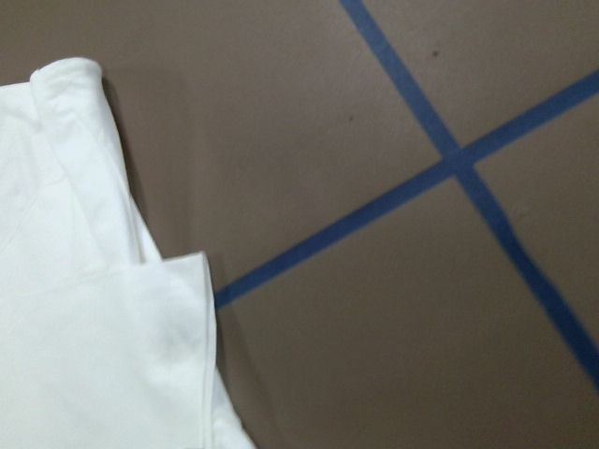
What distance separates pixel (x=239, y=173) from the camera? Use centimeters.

It's about 25.9 cm away.

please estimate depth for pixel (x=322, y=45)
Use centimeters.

It's roughly 25.2 cm from the lens.

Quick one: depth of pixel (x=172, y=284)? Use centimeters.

About 25.2 cm.

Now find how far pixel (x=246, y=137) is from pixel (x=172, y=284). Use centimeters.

Somewhere around 9.7 cm.

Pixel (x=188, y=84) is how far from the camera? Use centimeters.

Pixel (x=188, y=84) sits about 28.1 cm away.

